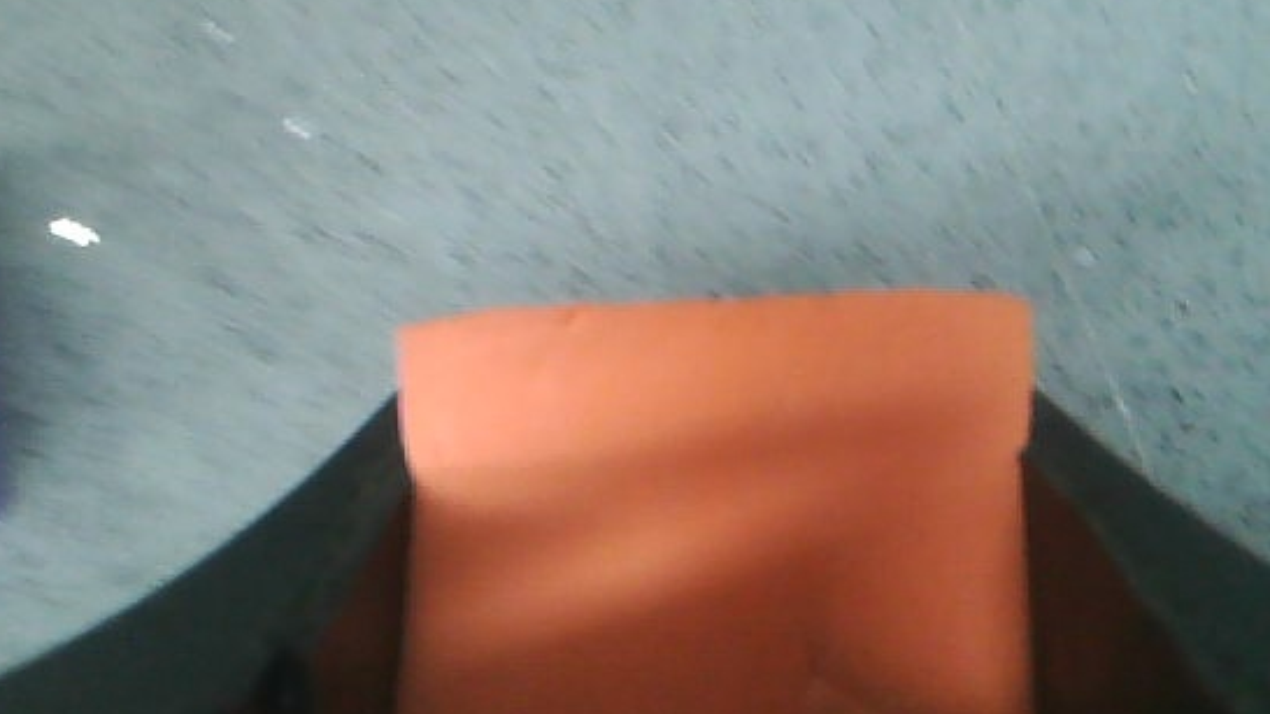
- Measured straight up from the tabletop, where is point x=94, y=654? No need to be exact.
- 16 cm
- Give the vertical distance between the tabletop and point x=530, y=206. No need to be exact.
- 0 cm
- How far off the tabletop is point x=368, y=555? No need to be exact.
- 14 cm
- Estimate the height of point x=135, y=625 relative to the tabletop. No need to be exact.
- 15 cm
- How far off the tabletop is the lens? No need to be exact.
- 23 cm
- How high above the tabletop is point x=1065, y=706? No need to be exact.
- 13 cm
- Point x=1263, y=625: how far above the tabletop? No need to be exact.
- 15 cm
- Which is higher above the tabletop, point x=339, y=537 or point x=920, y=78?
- point x=339, y=537
